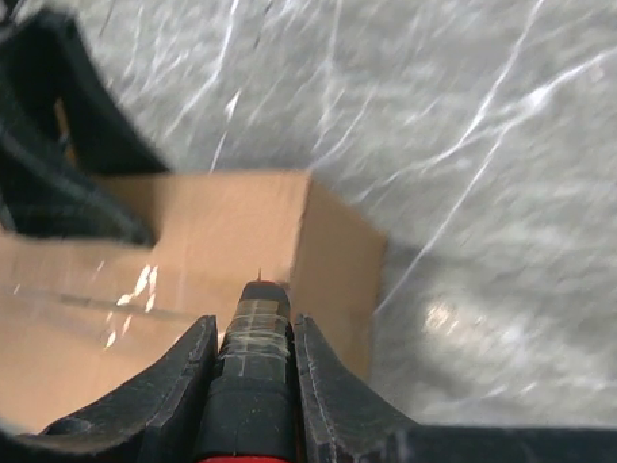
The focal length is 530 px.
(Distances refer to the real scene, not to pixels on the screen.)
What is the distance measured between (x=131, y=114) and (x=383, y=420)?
488mm

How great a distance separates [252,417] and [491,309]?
22.9 centimetres

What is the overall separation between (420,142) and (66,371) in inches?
10.24

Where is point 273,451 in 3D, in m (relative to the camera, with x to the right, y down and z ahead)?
(-0.006, 0.040, 0.094)

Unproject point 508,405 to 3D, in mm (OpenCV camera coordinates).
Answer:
(105, 92, 281)

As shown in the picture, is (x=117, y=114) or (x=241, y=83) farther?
(x=241, y=83)

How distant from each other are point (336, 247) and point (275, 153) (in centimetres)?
14.8

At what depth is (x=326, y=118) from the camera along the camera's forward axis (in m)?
0.395

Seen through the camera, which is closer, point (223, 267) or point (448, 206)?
point (223, 267)

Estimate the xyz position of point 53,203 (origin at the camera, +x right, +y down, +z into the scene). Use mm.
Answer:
(-145, -16, 293)

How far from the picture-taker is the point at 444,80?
0.358 m

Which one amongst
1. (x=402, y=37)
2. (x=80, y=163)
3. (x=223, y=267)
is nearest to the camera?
(x=223, y=267)

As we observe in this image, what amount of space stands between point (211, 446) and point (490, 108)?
0.975 feet

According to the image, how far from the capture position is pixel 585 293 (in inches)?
11.06

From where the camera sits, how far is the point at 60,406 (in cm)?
29.2

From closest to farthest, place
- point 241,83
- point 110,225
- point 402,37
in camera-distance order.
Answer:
1. point 110,225
2. point 402,37
3. point 241,83

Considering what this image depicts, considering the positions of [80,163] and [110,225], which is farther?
[80,163]

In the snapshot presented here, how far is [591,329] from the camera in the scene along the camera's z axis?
27.4 centimetres

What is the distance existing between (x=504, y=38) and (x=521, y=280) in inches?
6.13

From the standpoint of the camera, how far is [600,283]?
27.9cm

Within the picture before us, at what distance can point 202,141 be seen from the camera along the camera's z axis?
17.74 inches

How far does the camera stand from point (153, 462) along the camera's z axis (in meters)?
0.067

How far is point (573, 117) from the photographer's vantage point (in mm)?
312
